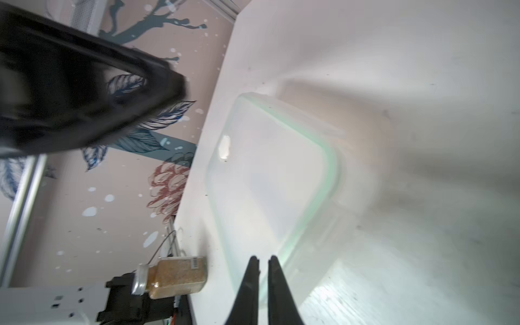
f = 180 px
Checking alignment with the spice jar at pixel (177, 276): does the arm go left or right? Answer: left
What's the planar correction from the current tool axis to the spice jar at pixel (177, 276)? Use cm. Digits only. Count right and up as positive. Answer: -15.1, -23.6
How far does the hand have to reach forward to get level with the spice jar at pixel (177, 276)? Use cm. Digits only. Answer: 14.5
